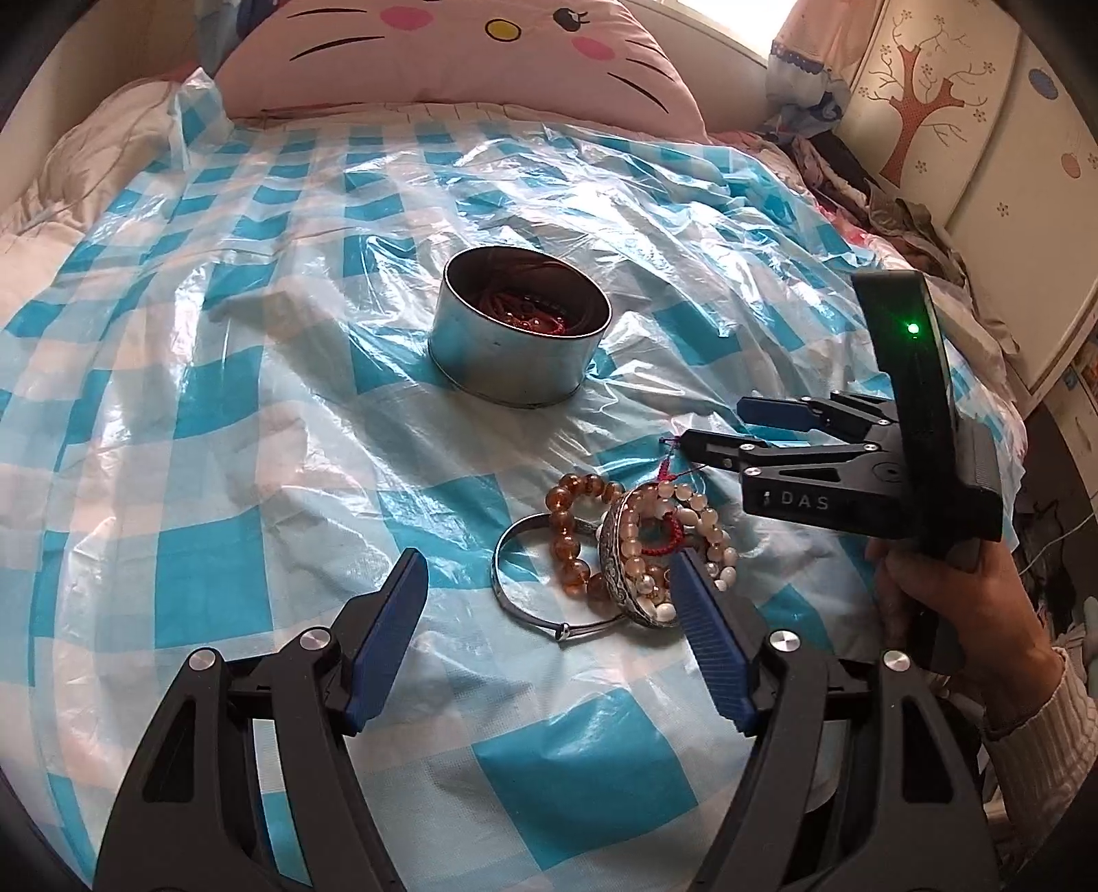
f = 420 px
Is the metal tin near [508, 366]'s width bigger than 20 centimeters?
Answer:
No.
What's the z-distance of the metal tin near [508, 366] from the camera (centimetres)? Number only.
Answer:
20.8
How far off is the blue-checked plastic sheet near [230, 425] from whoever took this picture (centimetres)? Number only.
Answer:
16.8
